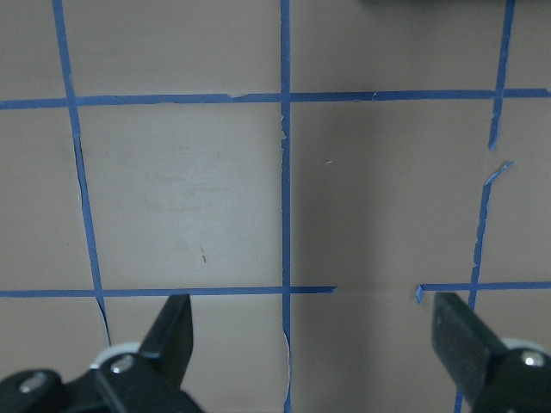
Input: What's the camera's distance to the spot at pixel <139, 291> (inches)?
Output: It's 20.0 in away.
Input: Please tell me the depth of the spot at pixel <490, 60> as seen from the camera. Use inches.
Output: I'd say 17.3 in.
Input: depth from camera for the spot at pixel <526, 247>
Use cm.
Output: Depth: 49.8 cm.
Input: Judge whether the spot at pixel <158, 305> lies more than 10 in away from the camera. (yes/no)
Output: Yes
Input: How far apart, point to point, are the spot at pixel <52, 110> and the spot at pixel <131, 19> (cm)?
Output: Estimated: 13.5 cm.
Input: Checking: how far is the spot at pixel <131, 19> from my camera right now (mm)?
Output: It's roughly 423 mm from the lens.
